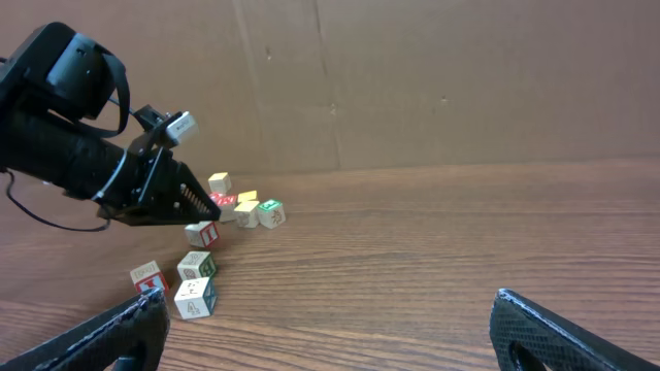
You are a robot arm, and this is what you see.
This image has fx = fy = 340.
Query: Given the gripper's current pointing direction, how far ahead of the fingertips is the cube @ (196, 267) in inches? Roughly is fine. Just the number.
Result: 9
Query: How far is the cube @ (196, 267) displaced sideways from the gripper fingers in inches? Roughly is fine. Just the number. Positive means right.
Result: -6
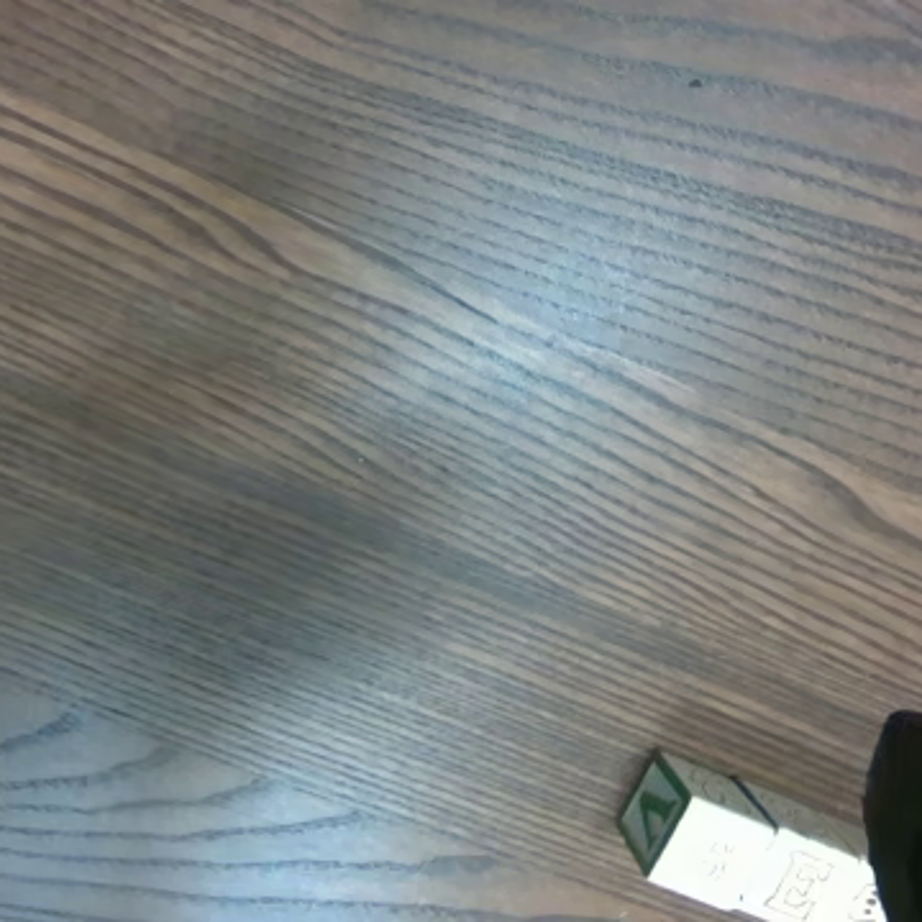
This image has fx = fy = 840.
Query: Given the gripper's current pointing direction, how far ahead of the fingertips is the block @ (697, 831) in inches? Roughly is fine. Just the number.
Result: 4
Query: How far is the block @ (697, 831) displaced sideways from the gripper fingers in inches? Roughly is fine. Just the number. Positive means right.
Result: 3
